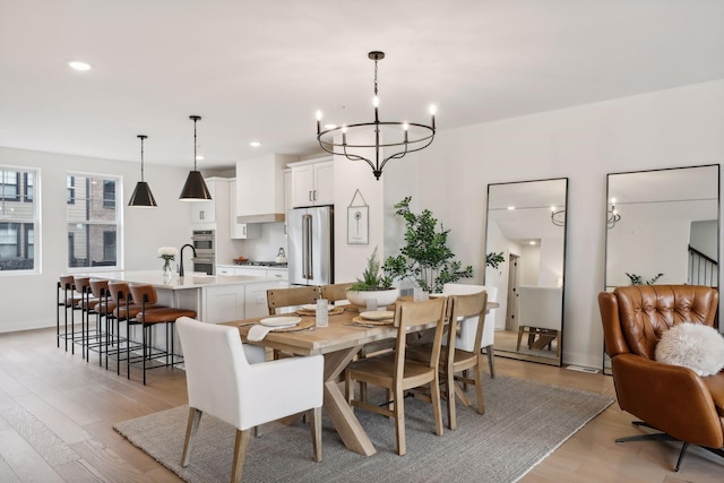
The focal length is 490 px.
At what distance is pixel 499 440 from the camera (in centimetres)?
296

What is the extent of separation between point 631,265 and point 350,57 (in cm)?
305

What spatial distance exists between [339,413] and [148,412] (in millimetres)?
1563

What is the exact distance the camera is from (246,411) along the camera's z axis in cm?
227

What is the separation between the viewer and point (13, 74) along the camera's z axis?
145 inches

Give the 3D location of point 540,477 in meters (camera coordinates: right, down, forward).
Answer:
(0.91, 1.21, 2.52)

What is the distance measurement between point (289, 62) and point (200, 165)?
17.0ft

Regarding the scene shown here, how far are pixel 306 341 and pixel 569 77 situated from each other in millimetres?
2966

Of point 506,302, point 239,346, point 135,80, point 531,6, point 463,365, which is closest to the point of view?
point 239,346

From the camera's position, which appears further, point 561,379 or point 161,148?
point 161,148

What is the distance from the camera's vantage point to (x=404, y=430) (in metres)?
2.85

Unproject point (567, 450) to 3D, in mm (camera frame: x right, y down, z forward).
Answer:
(1190, 1213, 2846)

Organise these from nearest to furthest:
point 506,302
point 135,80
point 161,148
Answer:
point 135,80 → point 506,302 → point 161,148

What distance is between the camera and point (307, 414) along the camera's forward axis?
3.25 m

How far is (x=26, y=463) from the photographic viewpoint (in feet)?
8.91

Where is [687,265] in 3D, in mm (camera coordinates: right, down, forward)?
(2702, 197, 4078)

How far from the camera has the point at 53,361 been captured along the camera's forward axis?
5008 mm

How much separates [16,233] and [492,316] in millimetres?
6480

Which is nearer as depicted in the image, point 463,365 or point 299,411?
point 299,411

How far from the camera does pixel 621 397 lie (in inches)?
118

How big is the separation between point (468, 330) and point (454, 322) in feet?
2.79

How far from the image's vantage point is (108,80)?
12.6ft
